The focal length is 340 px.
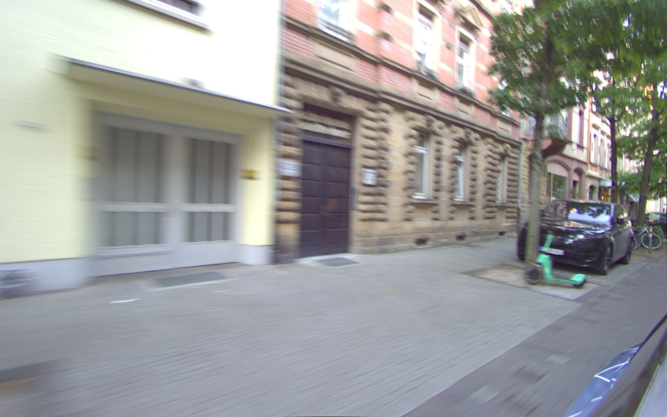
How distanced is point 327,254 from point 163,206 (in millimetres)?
3859

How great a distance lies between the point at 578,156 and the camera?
70.1ft

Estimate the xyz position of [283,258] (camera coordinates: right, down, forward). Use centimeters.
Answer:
(-95, 107, 721)

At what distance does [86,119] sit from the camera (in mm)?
5138

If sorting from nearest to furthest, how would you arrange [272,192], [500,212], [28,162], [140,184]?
[28,162]
[140,184]
[272,192]
[500,212]

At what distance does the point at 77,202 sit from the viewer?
5.00 meters

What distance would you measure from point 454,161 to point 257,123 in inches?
288

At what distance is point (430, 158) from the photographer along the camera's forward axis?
10.9m

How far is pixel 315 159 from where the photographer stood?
26.8 ft

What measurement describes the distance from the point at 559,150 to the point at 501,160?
414cm

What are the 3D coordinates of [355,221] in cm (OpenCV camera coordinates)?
(69, 41, 899)

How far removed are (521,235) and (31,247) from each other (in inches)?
411

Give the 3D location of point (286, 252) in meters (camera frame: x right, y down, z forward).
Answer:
(-0.90, 0.97, 7.35)

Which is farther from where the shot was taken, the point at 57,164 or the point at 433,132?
the point at 433,132

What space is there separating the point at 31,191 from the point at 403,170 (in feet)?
26.4

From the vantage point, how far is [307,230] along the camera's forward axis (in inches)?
318

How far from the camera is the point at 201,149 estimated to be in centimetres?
657

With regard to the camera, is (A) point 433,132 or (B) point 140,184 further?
(A) point 433,132

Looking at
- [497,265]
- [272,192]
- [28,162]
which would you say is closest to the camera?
[28,162]

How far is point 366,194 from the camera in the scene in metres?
8.94

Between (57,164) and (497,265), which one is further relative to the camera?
(497,265)

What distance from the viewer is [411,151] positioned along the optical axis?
9.93 metres

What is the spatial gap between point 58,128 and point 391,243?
293 inches
